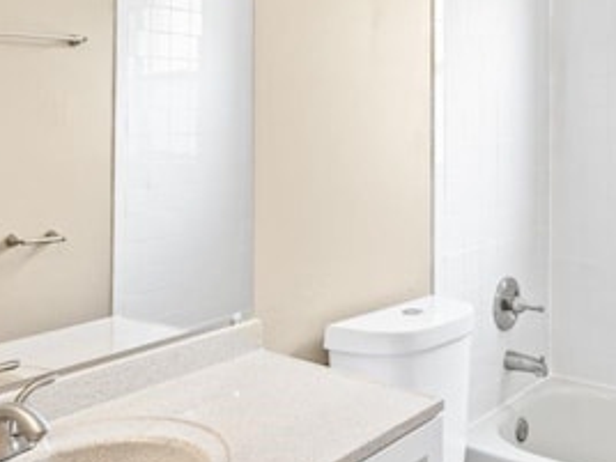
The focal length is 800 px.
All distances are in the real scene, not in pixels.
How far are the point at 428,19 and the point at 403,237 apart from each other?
0.67m

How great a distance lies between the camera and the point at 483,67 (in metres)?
2.63

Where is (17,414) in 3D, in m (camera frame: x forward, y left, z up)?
(1.25, 0.43, -0.27)

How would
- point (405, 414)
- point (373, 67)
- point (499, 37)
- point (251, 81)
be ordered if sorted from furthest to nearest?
point (499, 37)
point (373, 67)
point (251, 81)
point (405, 414)

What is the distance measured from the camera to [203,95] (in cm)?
171

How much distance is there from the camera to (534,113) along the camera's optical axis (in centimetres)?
295

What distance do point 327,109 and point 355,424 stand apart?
2.94 ft

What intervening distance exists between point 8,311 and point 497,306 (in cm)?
180

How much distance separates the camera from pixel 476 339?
8.86 feet

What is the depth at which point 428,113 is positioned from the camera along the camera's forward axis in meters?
2.40

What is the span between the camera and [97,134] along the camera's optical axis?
152cm

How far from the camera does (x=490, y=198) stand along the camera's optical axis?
2.73 meters

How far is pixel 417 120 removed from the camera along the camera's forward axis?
2.36m

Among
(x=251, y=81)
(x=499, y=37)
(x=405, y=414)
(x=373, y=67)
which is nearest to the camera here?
(x=405, y=414)

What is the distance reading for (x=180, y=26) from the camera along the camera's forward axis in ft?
5.38

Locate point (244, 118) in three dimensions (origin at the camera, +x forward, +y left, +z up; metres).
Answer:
(1.80, 0.14, 0.26)

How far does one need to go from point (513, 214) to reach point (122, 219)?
5.52 ft

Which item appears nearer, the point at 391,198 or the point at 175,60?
the point at 175,60

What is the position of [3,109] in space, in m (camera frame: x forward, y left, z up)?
(1.38, 0.51, 0.21)

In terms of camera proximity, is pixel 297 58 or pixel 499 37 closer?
pixel 297 58

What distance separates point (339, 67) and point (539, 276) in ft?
4.67

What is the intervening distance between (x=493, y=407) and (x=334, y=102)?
4.35 ft

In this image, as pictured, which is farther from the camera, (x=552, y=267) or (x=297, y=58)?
(x=552, y=267)
